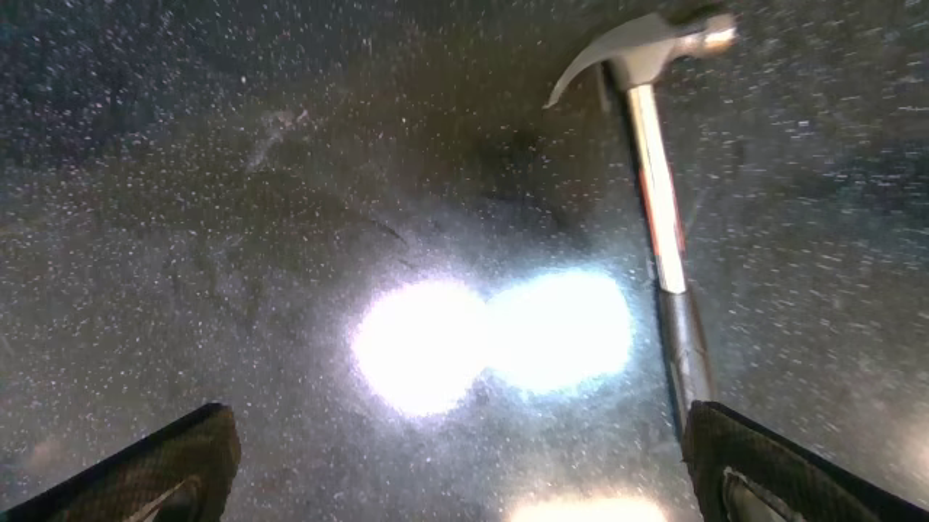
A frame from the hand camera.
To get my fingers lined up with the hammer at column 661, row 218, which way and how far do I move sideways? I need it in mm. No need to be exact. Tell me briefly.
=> Should be 78mm to the right.
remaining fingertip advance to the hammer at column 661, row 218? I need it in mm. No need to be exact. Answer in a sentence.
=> It's 105mm.
